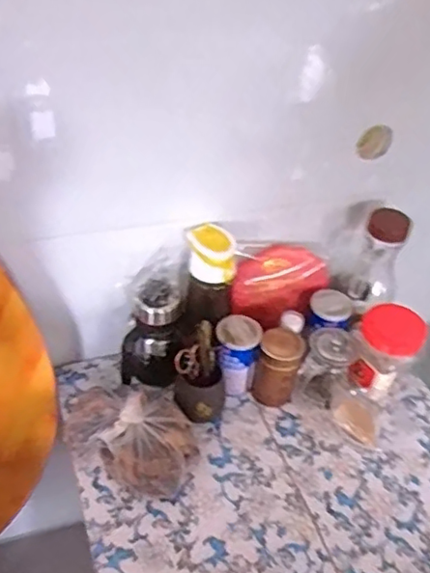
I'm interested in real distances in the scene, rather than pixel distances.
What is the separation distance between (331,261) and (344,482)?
37.1cm

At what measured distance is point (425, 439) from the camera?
0.907 m

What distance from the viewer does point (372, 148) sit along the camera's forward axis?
0.897 m

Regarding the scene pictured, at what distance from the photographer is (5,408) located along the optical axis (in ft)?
2.899

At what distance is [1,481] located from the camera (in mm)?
975

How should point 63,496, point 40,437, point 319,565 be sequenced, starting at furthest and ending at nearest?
point 63,496, point 40,437, point 319,565

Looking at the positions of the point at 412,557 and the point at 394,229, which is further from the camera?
the point at 394,229

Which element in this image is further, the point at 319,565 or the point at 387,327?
the point at 387,327

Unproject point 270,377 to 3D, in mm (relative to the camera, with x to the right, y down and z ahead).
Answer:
(85, 142, 910)

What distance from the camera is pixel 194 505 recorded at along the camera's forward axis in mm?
796

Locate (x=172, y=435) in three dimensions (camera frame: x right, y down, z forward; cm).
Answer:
(-6.0, 21.0, 81.5)

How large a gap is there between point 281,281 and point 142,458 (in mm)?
360

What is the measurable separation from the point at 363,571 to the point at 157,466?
0.990 feet

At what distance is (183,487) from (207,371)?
17.2cm

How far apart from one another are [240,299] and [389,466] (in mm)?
343

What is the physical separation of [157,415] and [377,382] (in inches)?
13.62

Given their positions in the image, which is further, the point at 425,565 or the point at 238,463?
the point at 238,463

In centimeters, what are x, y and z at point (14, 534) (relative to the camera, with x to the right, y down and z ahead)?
(-43.8, 54.5, 125.5)

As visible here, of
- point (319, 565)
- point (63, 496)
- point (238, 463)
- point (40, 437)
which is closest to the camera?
point (319, 565)

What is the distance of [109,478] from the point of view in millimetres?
815

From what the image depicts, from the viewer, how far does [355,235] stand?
3.318 feet

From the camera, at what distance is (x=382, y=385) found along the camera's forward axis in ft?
3.002

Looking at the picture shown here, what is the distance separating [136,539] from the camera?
75.9 centimetres
